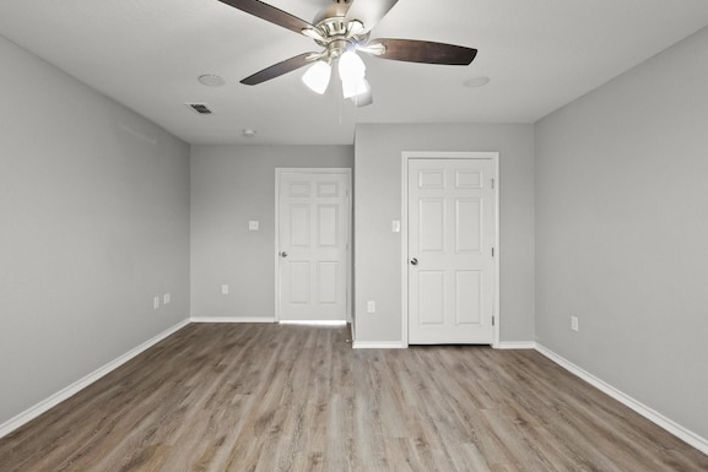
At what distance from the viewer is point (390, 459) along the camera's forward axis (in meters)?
1.99

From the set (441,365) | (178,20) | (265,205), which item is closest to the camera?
(178,20)

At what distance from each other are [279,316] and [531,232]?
3262mm

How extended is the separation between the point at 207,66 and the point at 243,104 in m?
0.76

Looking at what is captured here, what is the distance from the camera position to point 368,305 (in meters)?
3.86

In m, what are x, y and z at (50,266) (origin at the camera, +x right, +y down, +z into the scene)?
(-2.13, 0.22, 2.46)

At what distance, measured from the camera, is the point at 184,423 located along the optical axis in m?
2.29

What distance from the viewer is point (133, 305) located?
3.47 m

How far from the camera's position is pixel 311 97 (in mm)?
3098

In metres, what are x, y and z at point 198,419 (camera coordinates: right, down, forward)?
(-1.02, 1.20, 2.34)

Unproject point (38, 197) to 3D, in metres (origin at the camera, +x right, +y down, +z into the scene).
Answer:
(-2.13, -0.26, 2.35)

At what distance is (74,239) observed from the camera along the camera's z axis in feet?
8.79

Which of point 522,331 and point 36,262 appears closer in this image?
point 36,262

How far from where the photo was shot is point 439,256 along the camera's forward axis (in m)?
3.90

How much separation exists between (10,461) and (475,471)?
2.46 meters

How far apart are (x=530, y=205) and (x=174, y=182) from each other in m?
4.12

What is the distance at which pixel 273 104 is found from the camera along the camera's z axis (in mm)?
3271

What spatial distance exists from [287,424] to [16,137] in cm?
249

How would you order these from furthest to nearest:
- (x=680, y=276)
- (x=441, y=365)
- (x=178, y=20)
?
(x=441, y=365), (x=680, y=276), (x=178, y=20)

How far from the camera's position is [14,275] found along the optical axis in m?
2.18

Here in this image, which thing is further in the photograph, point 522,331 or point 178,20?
point 522,331

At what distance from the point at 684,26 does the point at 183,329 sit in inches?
206

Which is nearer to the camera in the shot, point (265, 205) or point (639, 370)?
point (639, 370)
